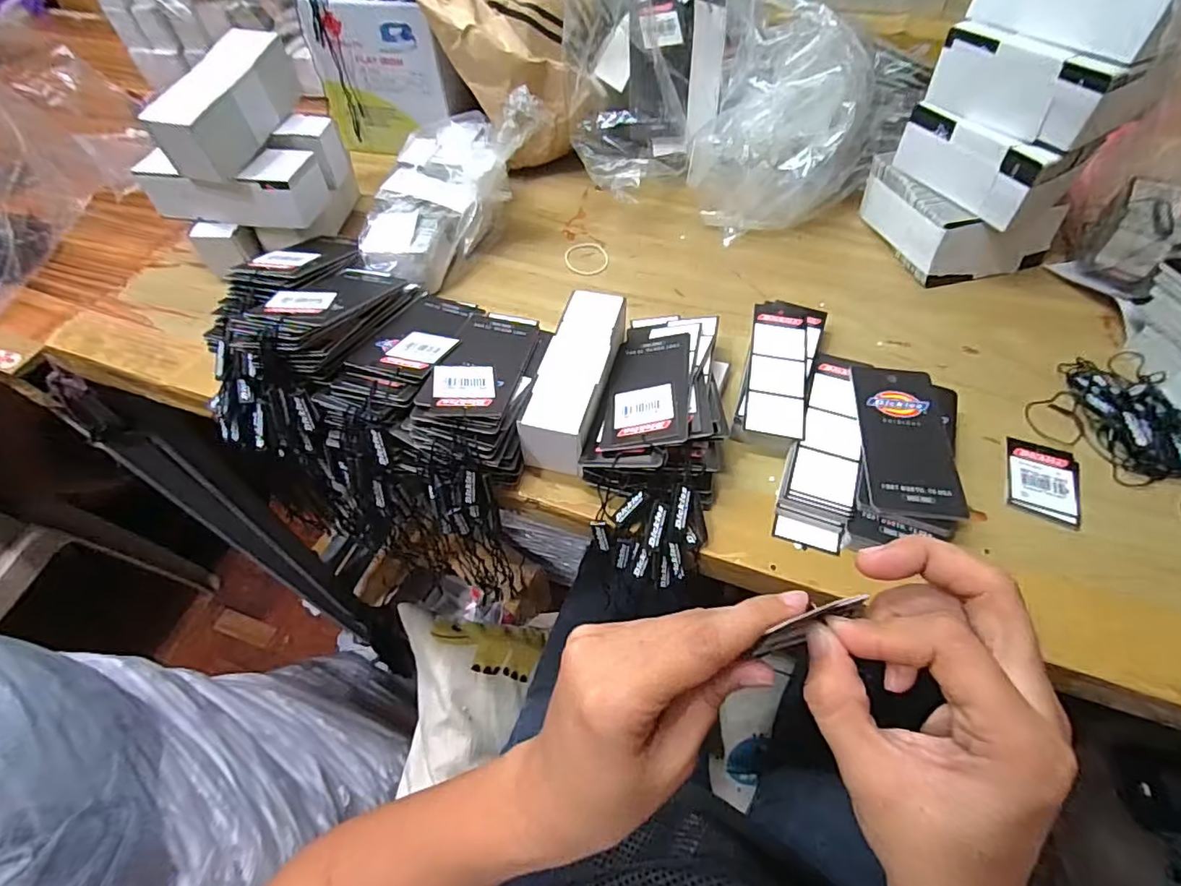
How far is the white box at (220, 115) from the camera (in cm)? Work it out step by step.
Opposite edges: (166, 157), (285, 49)
Actual span ≈ 11.9 cm
Span in the image = √((285 - 166)² + (157 - 49)²) = 161 px
Focal length ≈ 550 px
Depth = focal length × actual span / span in the image = 550 × 11.9 / 161 = 40.7 cm
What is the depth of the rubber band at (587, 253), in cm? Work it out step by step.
Opposite edges: (563, 259), (609, 259)
Actual span ≈ 4.0 cm
Span in the image = 609 - 563 = 46 px
Depth = focal length × actual span / span in the image = 550 × 4.0 / 46 = 47.8 cm
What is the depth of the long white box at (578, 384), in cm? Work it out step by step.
Opposite edges: (599, 292), (542, 469)
Actual span ≈ 12.2 cm
Span in the image = √((599 - 542)² + (469 - 292)²) = 186 px
Depth = focal length × actual span / span in the image = 550 × 12.2 / 186 = 36.1 cm
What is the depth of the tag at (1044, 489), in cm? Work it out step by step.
Opposite edges: (1008, 438), (1078, 528)
Actual span ≈ 6.9 cm
Span in the image = √((1078 - 1008)² + (528 - 438)²) = 114 px
Depth = focal length × actual span / span in the image = 550 × 6.9 / 114 = 33.3 cm
